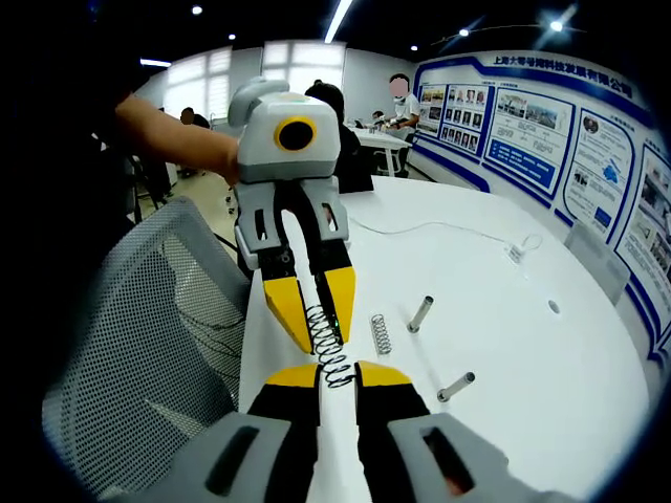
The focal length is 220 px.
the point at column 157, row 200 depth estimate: 92.9 in
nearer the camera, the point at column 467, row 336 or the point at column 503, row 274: the point at column 467, row 336
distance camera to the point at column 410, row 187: 29.1 in
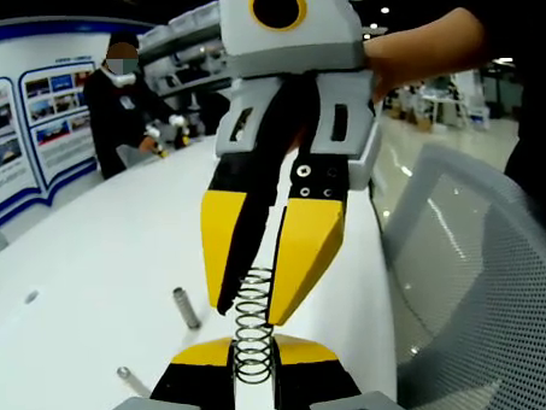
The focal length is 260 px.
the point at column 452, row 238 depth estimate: 9.4 in
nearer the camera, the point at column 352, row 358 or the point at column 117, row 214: the point at column 352, row 358
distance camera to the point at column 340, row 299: 10.8 in
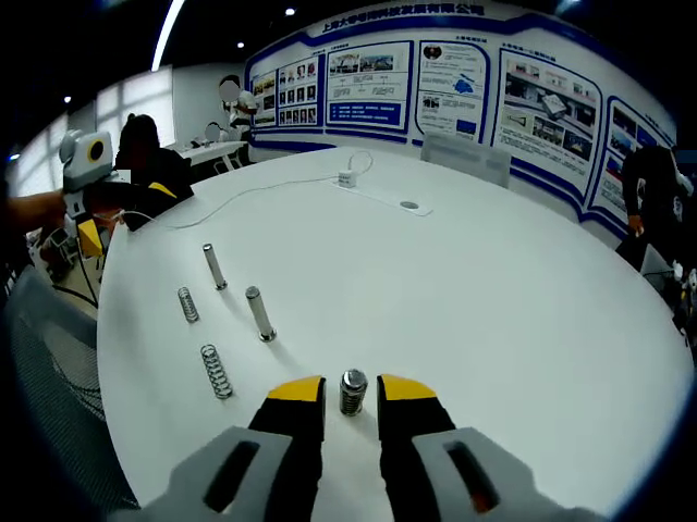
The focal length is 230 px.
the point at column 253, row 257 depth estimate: 11.7 in
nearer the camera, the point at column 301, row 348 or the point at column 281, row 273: the point at column 301, row 348
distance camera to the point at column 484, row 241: 14.1 in
